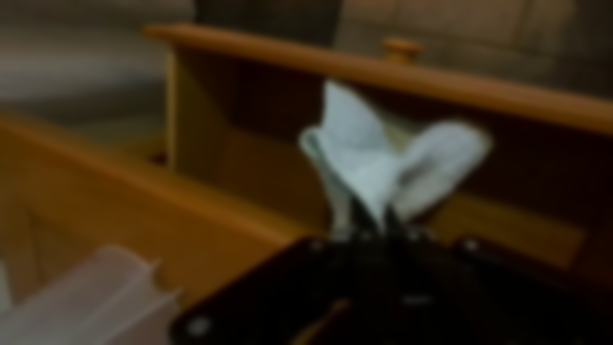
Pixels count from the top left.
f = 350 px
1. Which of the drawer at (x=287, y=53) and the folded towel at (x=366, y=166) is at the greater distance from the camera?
The drawer.
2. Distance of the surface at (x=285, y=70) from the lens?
0.474m.
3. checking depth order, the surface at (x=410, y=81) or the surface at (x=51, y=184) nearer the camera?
The surface at (x=410, y=81).
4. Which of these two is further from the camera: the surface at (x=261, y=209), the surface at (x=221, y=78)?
The surface at (x=221, y=78).
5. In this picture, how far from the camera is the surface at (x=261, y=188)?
0.552m.
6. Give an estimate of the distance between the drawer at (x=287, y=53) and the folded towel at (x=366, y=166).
0.195m.
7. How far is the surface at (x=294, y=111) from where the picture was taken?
0.489m.
